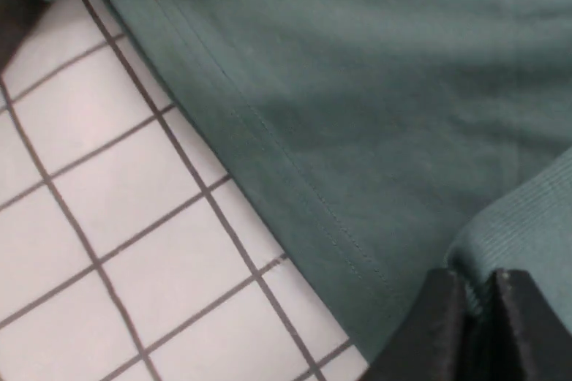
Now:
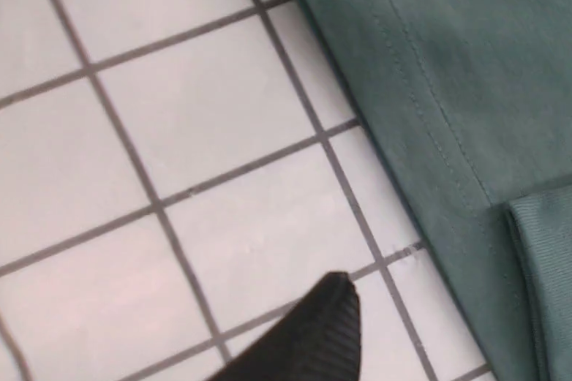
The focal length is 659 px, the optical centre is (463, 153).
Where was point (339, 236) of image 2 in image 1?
[222, 259]
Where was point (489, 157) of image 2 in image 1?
[323, 179]
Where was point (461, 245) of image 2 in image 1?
[309, 246]
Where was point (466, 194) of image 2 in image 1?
[309, 208]
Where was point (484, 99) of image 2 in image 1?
[315, 139]
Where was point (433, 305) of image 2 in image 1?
[299, 297]
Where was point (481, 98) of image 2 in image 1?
[312, 139]
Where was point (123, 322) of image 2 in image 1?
[80, 349]
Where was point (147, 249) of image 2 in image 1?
[91, 295]
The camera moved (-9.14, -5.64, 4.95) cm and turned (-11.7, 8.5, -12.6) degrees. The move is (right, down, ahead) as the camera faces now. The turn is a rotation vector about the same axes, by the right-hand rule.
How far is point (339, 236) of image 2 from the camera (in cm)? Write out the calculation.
Match in image 1: (222, 259)
Lens distortion: small
Corrected for the turn = (222, 259) rotated by (11.7, -8.5, 12.6) degrees = (102, 57)
Disparity in x = 102 - 339 = -237 px
Pixels from centre = 102 - 463 = -361 px
Depth = (focal length · move right - pixels from centre · move ahead) / disparity = (659 · (-9.14) - (-361) · 4.95) / (-237) = (-6023.26 - (-1786.95)) / (-237) = -4236.31 / (-237) = 17.9 cm
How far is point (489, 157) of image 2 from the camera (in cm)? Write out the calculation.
Match in image 1: (323, 179)
Lens distortion: small
Corrected for the turn = (323, 179) rotated by (11.7, -8.5, 12.6) degrees = (226, -2)
Disparity in x = 226 - 489 = -263 px
Pixels from centre = 226 - 463 = -237 px
Depth = (focal length · move right - pixels from centre · move ahead) / disparity = (659 · (-9.14) - (-237) · 4.95) / (-263) = (-6023.26 - (-1173.15)) / (-263) = -4850.11 / (-263) = 18.4 cm
